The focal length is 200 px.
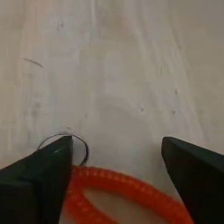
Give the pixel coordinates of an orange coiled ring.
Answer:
(124, 187)

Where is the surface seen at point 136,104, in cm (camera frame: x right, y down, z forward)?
(1.5, -0.4, 12.8)

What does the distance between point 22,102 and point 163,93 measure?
89 mm

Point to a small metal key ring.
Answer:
[87,150]

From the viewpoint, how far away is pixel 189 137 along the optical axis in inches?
4.83

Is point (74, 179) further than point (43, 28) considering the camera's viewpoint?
No

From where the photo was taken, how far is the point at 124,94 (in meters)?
0.130

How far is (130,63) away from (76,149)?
0.070 metres

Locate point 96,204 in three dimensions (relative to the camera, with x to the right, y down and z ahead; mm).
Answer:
(-8, 46, 100)

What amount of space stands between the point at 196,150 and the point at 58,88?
0.085 m

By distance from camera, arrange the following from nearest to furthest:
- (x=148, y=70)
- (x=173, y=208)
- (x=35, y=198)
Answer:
(x=35, y=198)
(x=173, y=208)
(x=148, y=70)

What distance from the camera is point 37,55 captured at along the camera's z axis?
0.440 feet

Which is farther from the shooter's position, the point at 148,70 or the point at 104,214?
the point at 148,70

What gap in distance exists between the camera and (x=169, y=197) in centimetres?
10.0

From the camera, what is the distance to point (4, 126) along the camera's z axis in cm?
11.1

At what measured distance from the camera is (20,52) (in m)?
0.134

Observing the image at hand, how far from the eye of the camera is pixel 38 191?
0.194 feet

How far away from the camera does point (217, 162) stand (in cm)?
7.5

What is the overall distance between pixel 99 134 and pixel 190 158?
0.051 m
